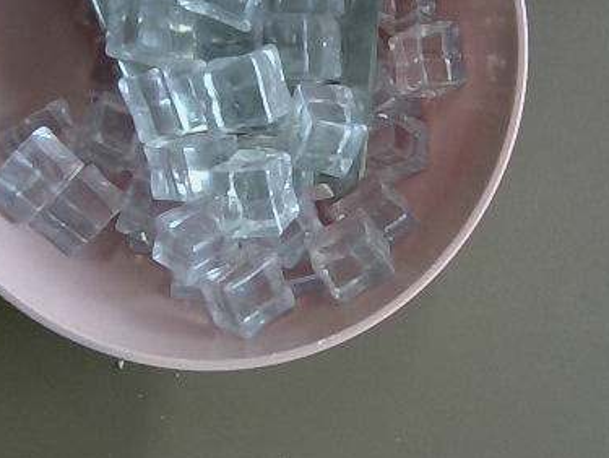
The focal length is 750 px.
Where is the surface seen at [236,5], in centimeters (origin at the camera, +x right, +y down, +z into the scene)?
(-2.2, -7.2, 24.2)

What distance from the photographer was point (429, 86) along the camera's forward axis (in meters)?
0.28

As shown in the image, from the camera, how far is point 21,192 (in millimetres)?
268

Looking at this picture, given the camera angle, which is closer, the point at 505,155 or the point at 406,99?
the point at 505,155

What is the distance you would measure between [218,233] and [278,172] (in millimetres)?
31

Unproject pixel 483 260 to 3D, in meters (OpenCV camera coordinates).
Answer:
(0.082, 0.015, 0.341)

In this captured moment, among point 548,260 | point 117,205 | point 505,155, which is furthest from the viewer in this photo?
point 548,260

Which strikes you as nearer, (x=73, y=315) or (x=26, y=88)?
(x=73, y=315)

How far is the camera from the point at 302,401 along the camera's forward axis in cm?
34.7

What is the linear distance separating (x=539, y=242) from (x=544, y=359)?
55 mm

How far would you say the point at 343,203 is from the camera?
276 millimetres

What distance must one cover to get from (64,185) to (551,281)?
0.21m

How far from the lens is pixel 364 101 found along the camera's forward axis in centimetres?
24.9

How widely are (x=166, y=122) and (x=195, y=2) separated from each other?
40 millimetres

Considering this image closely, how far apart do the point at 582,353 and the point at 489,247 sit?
6.7cm

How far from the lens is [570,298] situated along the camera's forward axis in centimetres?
34.3

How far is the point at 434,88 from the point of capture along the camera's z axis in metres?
0.28

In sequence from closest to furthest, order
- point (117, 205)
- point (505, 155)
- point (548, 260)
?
point (505, 155) → point (117, 205) → point (548, 260)

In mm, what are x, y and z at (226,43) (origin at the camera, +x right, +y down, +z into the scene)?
(-25, -61, 247)

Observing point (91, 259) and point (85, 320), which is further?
point (91, 259)

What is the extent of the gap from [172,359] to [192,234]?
0.140ft

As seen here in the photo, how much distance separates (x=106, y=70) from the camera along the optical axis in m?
0.31

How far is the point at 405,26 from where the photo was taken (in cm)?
28.3
